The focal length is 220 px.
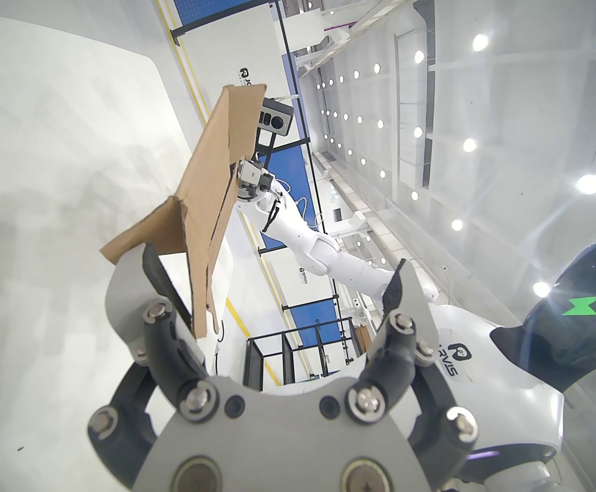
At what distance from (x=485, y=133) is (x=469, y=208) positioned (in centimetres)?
108.2

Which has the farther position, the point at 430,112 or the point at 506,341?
the point at 430,112

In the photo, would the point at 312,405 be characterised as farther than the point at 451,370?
No

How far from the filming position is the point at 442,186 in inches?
144.56

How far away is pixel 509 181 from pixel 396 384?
3804 mm

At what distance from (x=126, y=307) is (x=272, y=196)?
358mm

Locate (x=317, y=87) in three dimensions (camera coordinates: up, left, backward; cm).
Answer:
(425.7, -86.2, -568.6)

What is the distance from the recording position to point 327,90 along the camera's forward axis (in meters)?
5.720

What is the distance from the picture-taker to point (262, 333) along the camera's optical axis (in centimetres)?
284.6

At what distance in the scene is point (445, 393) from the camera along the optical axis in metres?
0.070

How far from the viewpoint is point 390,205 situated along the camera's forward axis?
17.552 ft

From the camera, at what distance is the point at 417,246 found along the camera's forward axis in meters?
4.752

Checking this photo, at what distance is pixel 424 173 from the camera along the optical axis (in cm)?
411.9

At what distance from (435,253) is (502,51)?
10.399 feet

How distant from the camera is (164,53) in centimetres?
196.0

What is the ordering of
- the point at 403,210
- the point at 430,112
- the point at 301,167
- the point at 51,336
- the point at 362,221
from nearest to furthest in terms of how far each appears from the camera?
the point at 51,336 < the point at 301,167 < the point at 430,112 < the point at 403,210 < the point at 362,221

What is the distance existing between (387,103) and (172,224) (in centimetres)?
564.0

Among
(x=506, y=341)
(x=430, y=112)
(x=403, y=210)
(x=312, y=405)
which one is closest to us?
(x=312, y=405)

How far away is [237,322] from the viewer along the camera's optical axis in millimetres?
2207

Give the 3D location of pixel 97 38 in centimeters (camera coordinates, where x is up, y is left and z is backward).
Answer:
(119.9, 106.4, -111.6)

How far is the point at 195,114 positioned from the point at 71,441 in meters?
2.930

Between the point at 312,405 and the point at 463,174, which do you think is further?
the point at 463,174

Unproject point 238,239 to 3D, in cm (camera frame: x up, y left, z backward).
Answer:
(14.0, 60.7, -290.5)
